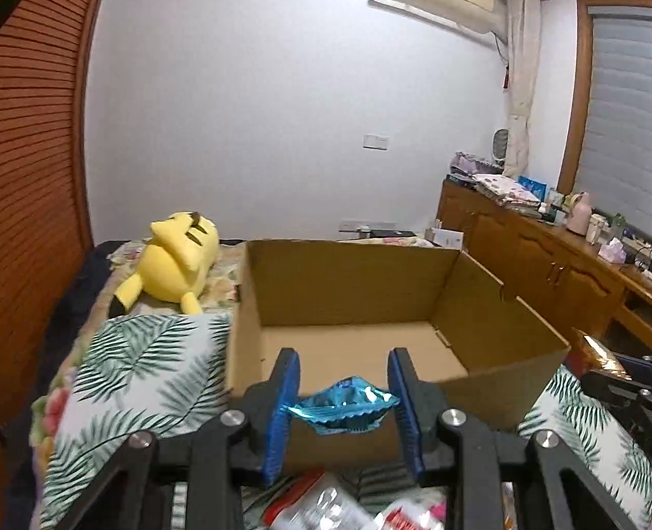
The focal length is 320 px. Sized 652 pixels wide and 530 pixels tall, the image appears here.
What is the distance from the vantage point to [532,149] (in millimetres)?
1725

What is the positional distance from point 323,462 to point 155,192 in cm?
200.7

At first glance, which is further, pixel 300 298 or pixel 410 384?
pixel 300 298

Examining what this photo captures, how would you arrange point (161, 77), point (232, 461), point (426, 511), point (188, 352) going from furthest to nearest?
point (161, 77) → point (188, 352) → point (426, 511) → point (232, 461)

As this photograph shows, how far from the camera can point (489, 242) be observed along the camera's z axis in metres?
1.75

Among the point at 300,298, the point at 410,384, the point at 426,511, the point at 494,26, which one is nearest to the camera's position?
the point at 410,384

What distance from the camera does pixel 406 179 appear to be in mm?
2152

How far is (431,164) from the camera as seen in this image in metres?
2.13

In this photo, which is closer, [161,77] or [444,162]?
[161,77]

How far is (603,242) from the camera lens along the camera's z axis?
119.6 centimetres

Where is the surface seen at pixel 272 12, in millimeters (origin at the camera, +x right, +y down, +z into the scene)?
(-347, -1525, 1426)

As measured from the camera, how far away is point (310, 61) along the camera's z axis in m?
1.64

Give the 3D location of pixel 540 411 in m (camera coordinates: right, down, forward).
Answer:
(0.272, 0.186, 0.301)

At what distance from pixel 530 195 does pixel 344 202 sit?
123.9cm

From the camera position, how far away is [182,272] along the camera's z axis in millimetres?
827

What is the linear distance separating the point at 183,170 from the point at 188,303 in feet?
4.22

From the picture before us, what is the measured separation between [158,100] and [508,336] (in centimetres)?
203.3

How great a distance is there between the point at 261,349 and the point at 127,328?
199 mm

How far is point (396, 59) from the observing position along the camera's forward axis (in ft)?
5.65

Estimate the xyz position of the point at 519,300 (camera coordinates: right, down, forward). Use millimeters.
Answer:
(222, 39, 311)

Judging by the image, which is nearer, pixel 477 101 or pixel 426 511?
pixel 426 511

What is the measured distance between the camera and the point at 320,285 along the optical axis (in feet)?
1.36

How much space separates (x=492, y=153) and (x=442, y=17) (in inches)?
45.47
